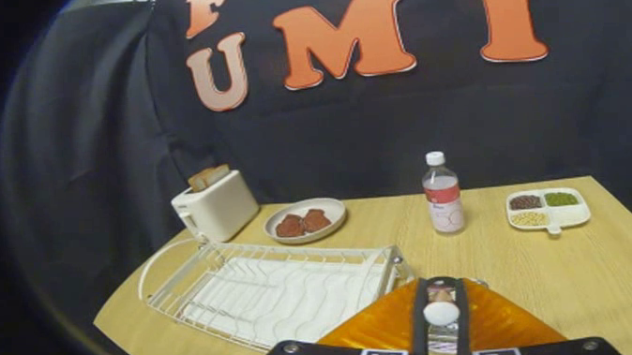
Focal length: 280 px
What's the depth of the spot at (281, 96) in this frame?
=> 83.7 cm.
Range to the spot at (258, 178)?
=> 98.2 cm.
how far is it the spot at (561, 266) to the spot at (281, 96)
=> 81.2 cm.
